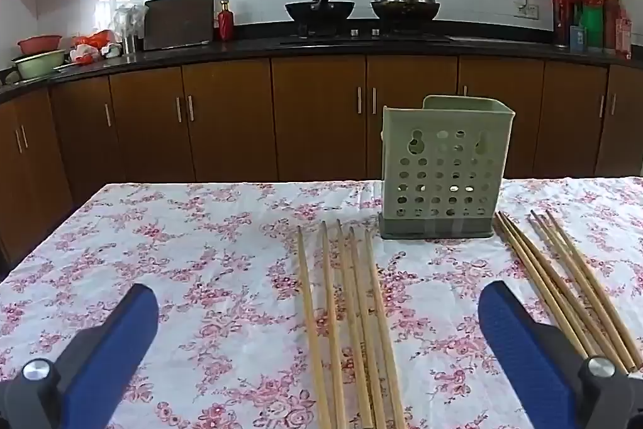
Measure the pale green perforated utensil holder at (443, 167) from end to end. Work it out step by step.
Actual size ≈ 15.4 cm
Opposite edges: (444, 238), (449, 96)
Size in pixels = √((449 − 444)² + (238 − 96)²) = 142 px
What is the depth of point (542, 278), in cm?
31.3
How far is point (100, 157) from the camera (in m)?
1.644
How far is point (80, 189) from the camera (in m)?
1.720
